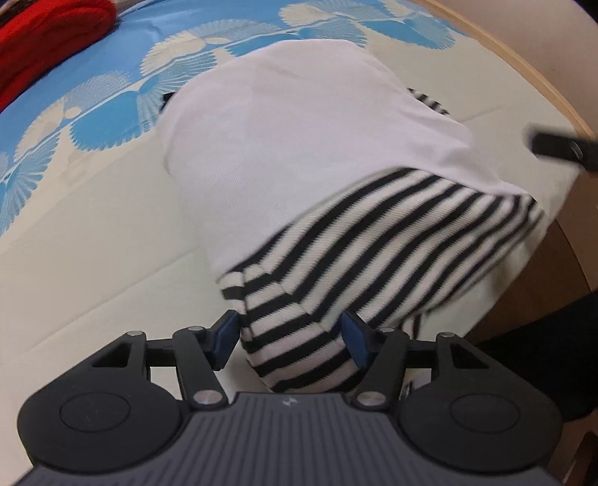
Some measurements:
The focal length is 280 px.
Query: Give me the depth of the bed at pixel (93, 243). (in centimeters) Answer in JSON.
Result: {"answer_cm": 23.8}
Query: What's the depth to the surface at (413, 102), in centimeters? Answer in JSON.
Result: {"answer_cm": 19.5}
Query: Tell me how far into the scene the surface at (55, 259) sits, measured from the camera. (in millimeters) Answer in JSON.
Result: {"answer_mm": 230}
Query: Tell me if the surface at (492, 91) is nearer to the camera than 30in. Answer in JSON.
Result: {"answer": true}
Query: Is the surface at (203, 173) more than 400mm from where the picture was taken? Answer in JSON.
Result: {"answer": false}
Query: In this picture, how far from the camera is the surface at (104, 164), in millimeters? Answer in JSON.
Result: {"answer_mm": 281}
